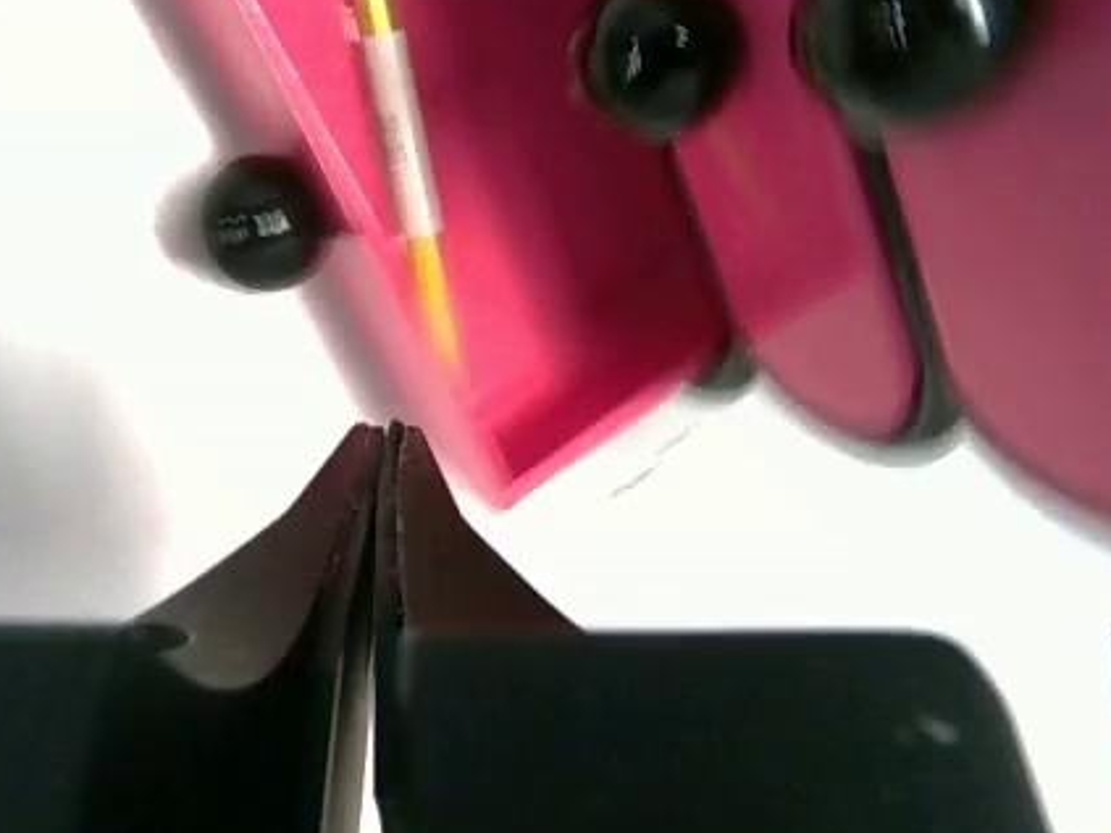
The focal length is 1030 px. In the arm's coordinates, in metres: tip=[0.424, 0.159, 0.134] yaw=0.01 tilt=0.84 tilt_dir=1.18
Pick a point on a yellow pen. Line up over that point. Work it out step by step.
Yellow pen: at (379, 30)
Going straight down, the gripper lands at: (212, 342)
Gap right in the image: about 0.036 m
Gap up in the image: about 0.076 m
Image right, in the arm's axes = (cos(yaw), sin(yaw)) = (cos(0.01), sin(0.01)) = (1.000, 0.010)
Image up, in the arm's axes = (-sin(yaw), cos(yaw)) = (-0.010, 1.000)
Move = gap right * image right + gap up * image up = 0.036 * (1.000, 0.010) + 0.076 * (-0.010, 1.000) = (0.035, 0.076) m
Target = tip + move = (0.424, 0.159) + (0.035, 0.076) = (0.459, 0.235) m
Distance to move = sqrt(0.035^2 + 0.076^2) = 0.084 m
Lined up already (within 0.02 m)? 0.084 >= 0.02, so no
